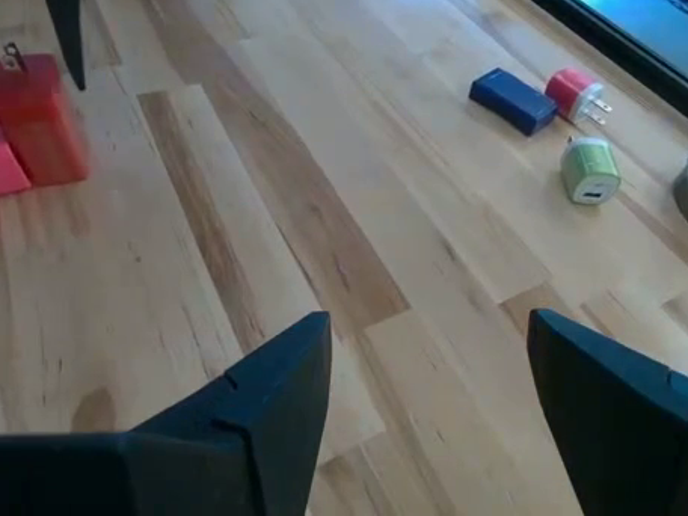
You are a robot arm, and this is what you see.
Sanity check: how long is the blue block seen at (515, 101) really? Use a full sentence.
Answer: Measured end to end, the blue block seen at (515, 101) is approximately 6.2 centimeters.
